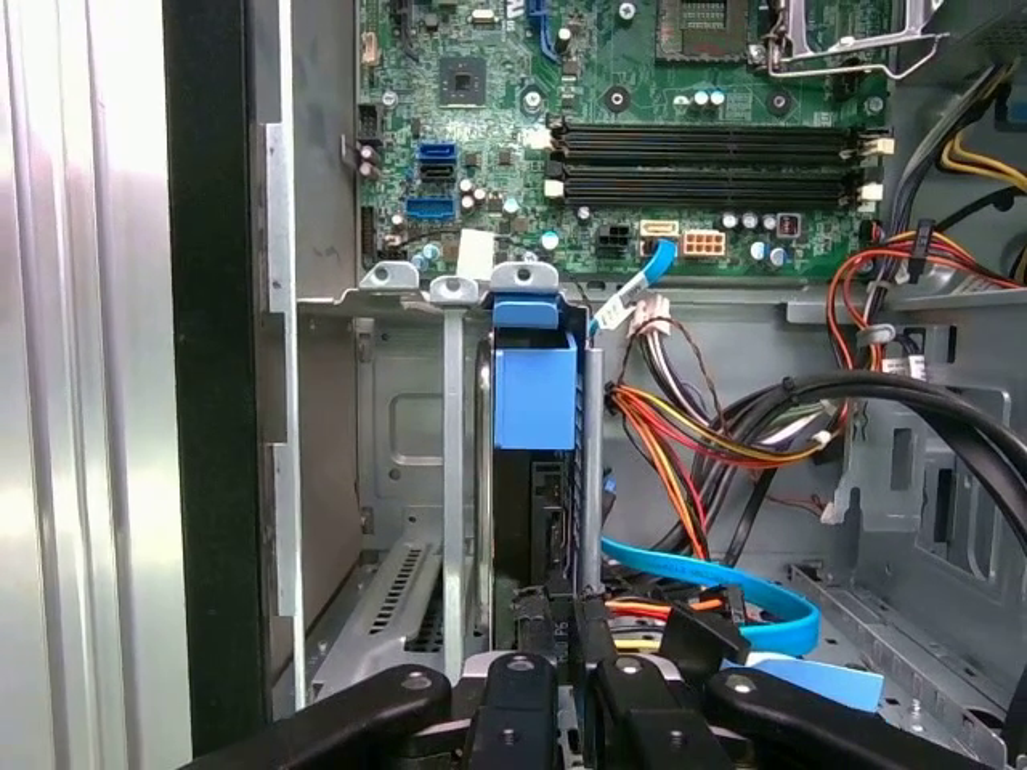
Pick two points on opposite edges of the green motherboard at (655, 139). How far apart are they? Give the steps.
Actual size ≈ 22.7 cm
Endpoints: (358, 139), (857, 139)
Apparent size = 857 - 358 = 499 px
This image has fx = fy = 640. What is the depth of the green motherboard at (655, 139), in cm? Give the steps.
Distance = focal length × actual size / apparent size = 640 × 22.7 / 499 = 29.1 cm
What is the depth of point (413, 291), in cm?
16.5
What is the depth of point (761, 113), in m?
0.294
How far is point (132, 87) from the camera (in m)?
0.312
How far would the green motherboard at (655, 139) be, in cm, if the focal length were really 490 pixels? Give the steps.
Distance = focal length × actual size / apparent size = 490 × 22.7 / 499 = 22.3 cm
